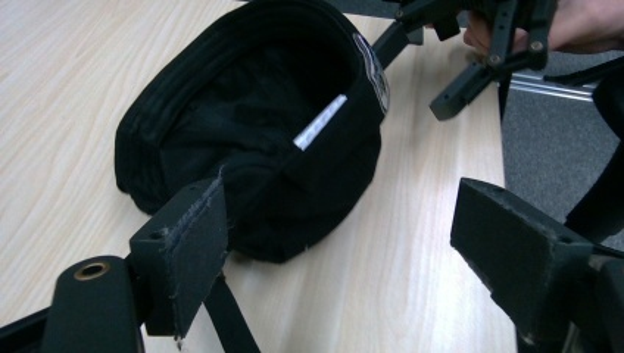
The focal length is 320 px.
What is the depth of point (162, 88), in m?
0.243
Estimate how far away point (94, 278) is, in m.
0.060
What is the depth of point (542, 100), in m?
1.169
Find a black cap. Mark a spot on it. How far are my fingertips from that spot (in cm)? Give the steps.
Where the fingertips would meet: pixel (339, 197), depth ≈ 11.4 cm
Black cap: pixel (258, 113), depth ≈ 24.9 cm
Forward = object depth - fingertip depth = 24.9 - 11.4 = 13.5 cm
Right of the fingertips ≈ -5.2 cm
Down from the fingertips ≈ -5.6 cm
Distance = √(forward² + right² + down²) = √(13.5² + (-5.2)² + (-5.6)²) = 15.5 cm
